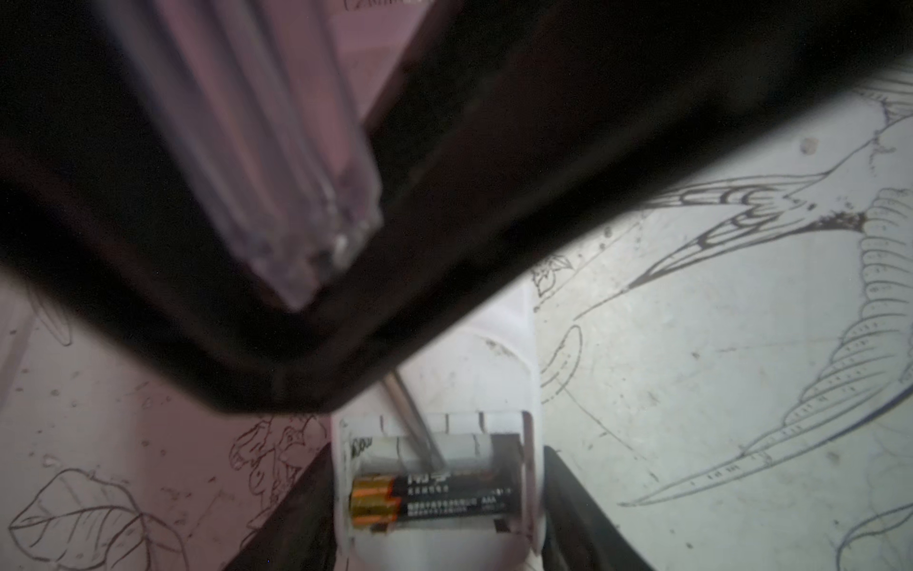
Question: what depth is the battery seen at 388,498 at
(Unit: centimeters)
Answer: Approximately 8.0cm.

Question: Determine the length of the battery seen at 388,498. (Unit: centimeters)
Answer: Somewhere around 4.2cm.

